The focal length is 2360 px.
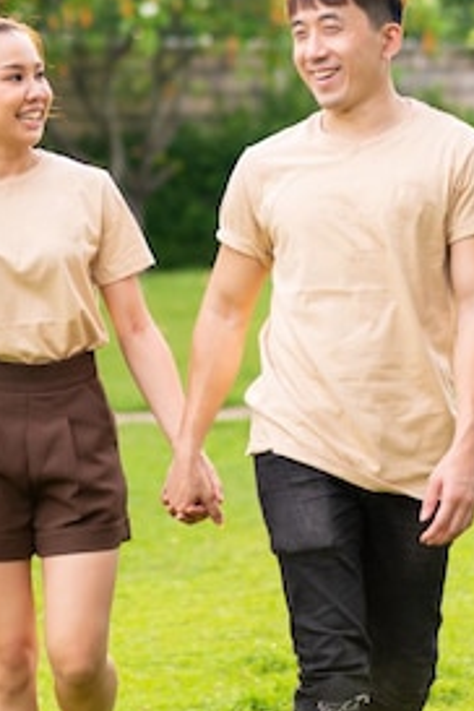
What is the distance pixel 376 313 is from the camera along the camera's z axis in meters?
4.69

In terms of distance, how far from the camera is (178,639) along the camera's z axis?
25.4 feet

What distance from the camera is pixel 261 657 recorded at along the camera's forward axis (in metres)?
7.25

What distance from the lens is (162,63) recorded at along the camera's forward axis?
71.6ft

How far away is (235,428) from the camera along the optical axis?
12.9 m

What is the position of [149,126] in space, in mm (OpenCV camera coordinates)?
(-818, -2149, 22064)

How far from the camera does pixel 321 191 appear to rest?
4.72m

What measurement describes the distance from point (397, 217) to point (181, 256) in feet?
58.3

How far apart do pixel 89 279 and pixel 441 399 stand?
79 cm

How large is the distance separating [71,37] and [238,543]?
1199cm

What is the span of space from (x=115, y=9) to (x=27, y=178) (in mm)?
15273

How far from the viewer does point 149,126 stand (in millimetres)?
22064

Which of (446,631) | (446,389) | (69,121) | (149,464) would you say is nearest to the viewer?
(446,389)

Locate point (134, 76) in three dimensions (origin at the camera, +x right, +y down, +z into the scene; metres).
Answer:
(-0.97, -2.63, 22.14)

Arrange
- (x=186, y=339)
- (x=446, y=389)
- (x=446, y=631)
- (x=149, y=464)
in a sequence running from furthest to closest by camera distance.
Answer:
(x=186, y=339)
(x=149, y=464)
(x=446, y=631)
(x=446, y=389)

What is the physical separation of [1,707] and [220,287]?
0.98 meters

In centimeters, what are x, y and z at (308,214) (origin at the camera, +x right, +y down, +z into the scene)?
(14, -28, 472)

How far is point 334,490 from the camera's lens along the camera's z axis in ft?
15.5

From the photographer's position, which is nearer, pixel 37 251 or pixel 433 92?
pixel 37 251

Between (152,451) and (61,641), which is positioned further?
(152,451)

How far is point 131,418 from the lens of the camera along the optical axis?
13.7 m

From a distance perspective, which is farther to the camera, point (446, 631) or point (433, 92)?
point (433, 92)

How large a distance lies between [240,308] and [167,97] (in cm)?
1758
